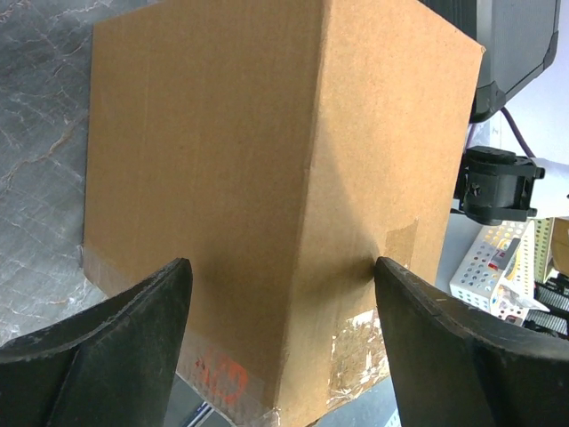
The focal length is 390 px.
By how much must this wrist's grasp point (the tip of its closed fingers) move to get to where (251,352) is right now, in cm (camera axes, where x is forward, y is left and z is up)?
(-2.0, 1.0, -2.8)

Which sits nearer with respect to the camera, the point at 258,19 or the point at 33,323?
the point at 258,19

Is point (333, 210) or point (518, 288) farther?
point (518, 288)

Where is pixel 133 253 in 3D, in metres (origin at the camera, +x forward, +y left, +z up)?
(0.191, 0.075, -0.020)

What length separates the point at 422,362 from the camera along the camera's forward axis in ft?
0.31

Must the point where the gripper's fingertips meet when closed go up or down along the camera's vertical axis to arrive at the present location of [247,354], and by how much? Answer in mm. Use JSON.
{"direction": "down", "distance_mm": 29}

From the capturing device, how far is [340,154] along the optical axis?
11.9 cm

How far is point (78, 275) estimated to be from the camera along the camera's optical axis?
0.863ft

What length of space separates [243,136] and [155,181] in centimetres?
6.4

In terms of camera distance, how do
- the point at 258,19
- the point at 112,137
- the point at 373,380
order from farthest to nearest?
1. the point at 112,137
2. the point at 373,380
3. the point at 258,19

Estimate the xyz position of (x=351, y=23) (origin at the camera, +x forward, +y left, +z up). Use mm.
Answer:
(109, -19, 54)

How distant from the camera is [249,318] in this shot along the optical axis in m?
0.13

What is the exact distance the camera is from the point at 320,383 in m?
0.14

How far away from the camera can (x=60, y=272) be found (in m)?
0.25

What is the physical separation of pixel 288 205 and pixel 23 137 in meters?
0.19

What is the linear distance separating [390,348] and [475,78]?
0.13 metres

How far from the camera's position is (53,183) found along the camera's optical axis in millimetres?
240

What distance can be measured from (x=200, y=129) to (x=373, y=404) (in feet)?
2.05

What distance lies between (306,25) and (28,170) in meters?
0.20

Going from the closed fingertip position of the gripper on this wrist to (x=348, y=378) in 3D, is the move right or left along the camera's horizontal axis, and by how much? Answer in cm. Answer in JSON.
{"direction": "right", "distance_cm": 2.7}

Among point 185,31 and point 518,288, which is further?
point 518,288

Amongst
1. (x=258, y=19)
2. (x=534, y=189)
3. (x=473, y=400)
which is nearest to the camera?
(x=473, y=400)

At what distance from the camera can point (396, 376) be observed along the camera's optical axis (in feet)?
0.39

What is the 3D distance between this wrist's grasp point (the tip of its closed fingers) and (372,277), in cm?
3.6

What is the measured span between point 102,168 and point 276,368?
159mm

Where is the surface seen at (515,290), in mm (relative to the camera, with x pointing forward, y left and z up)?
(789, -479, -160)

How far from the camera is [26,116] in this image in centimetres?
22.2
